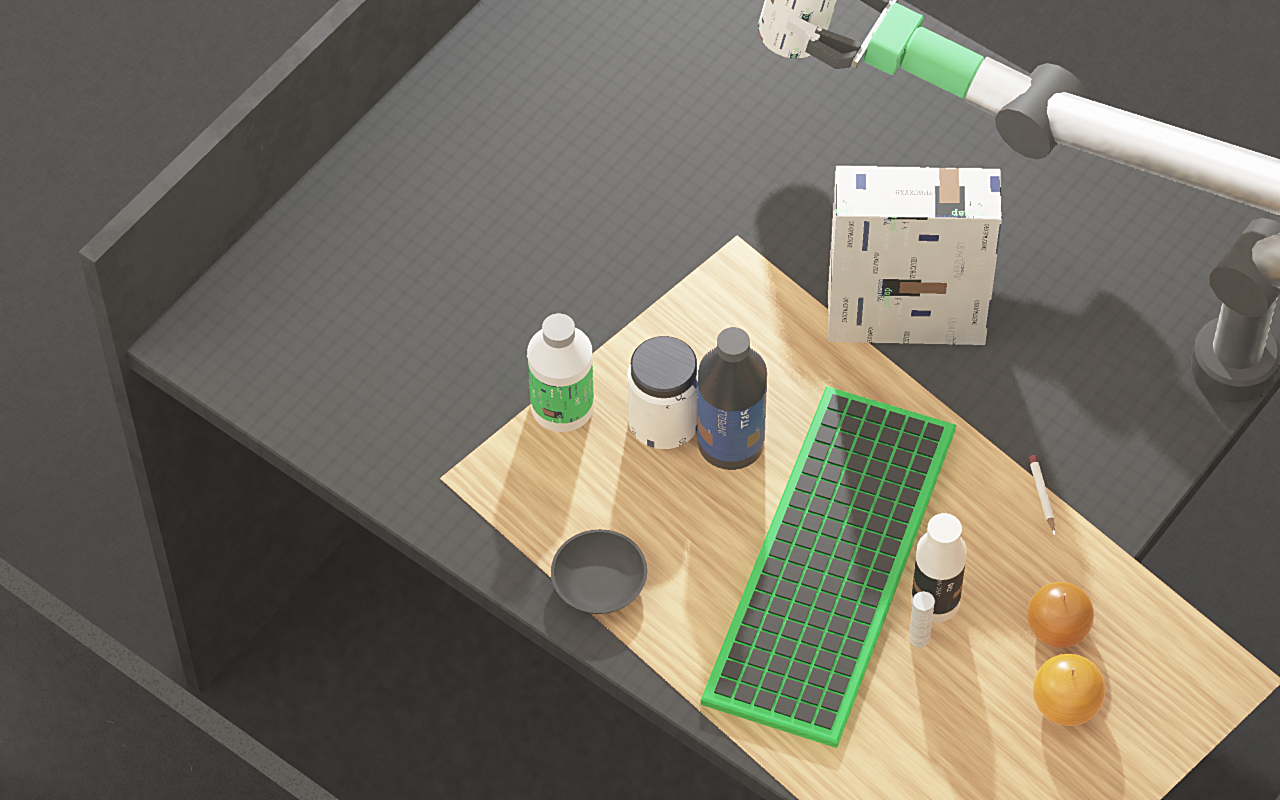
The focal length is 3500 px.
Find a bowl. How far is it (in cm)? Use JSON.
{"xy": [599, 571], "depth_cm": 323.1}
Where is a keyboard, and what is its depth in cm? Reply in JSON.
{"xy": [829, 567], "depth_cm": 321.6}
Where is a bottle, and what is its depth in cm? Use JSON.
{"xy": [732, 402], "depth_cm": 319.5}
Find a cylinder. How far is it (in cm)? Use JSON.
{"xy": [921, 619], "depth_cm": 314.5}
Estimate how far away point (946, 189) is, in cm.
321.1
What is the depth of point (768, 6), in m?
3.355
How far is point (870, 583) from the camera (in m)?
3.206
